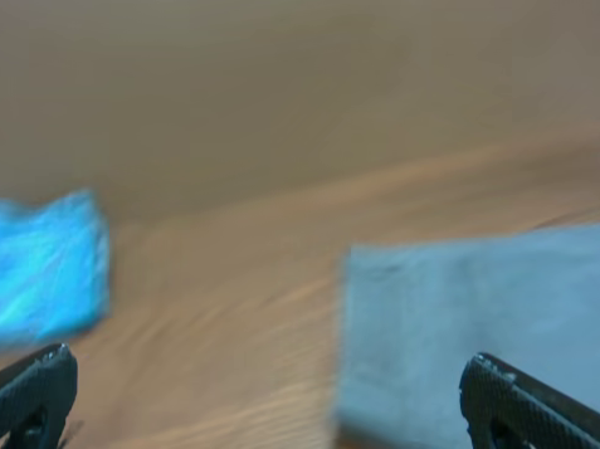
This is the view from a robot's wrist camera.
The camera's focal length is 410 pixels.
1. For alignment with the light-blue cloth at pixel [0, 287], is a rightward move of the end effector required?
No.
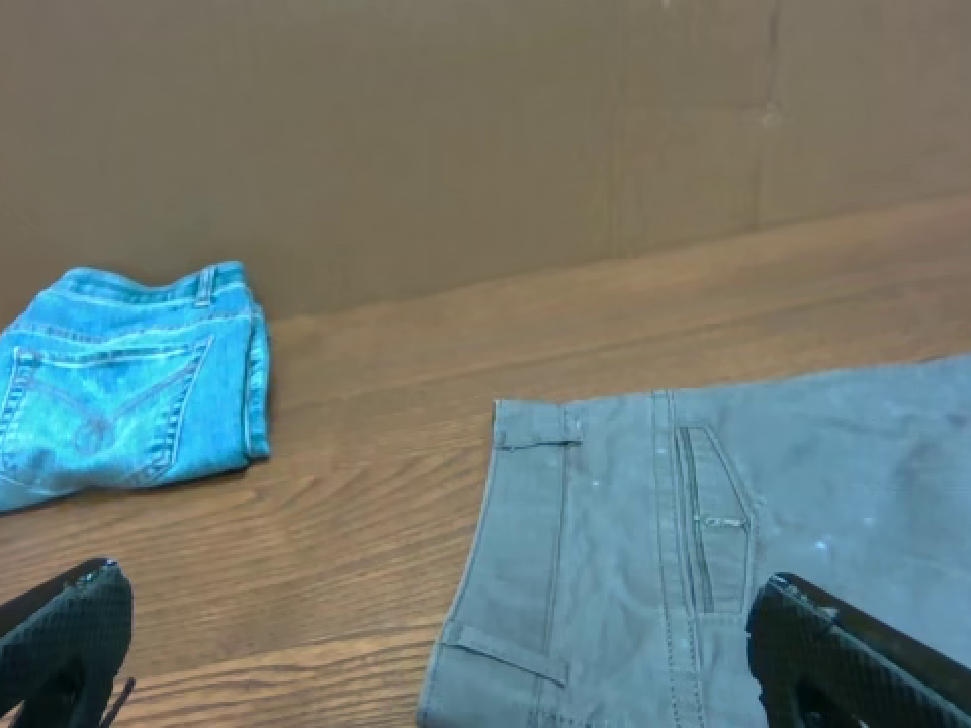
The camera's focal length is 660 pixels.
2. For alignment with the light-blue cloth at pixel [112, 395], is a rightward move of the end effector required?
No.
